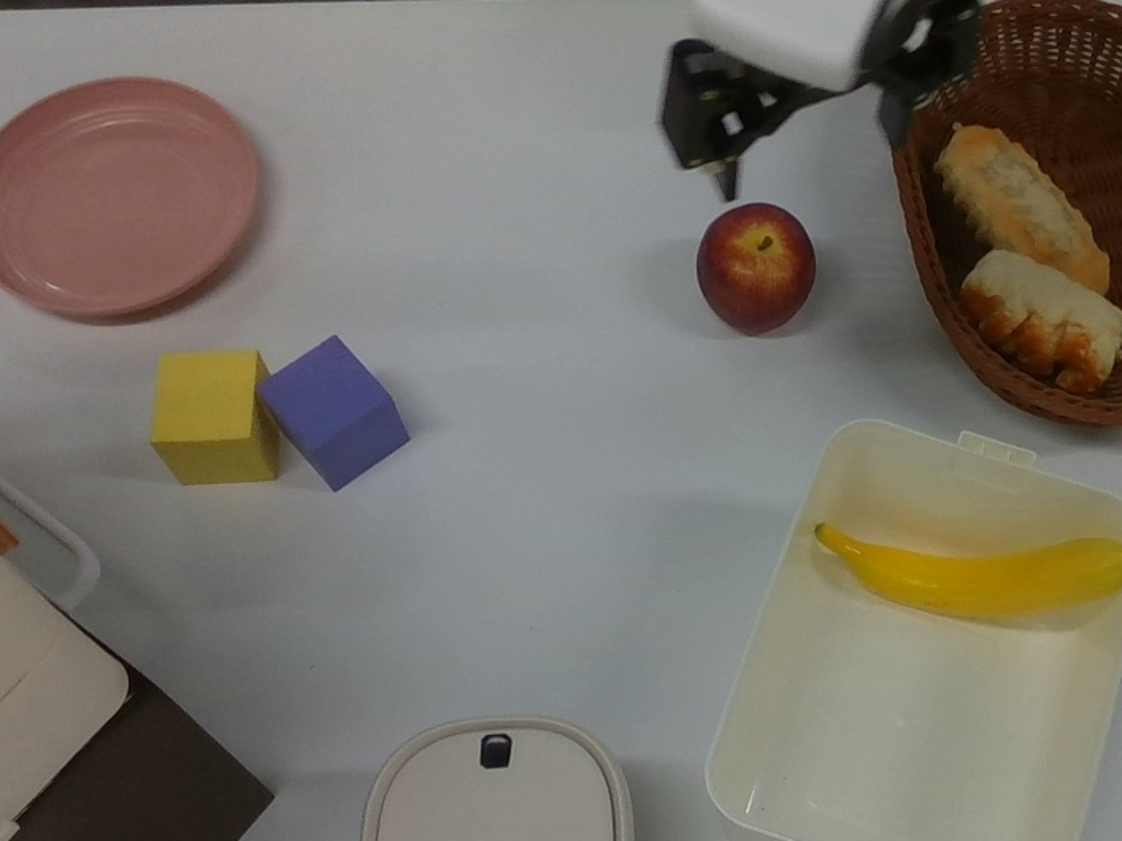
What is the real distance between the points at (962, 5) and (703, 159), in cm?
14.1
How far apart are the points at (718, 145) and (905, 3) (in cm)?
12.4
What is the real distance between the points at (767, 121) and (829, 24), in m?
0.14
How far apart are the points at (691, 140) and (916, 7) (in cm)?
11.8
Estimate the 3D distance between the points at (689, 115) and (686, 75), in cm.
1.8
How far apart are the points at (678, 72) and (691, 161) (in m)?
0.05
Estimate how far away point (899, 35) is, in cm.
59.0
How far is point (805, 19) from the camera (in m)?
0.51
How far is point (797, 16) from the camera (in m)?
0.51
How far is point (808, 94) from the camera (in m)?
0.63
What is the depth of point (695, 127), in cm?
63.4
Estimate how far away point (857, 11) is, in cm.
50.6
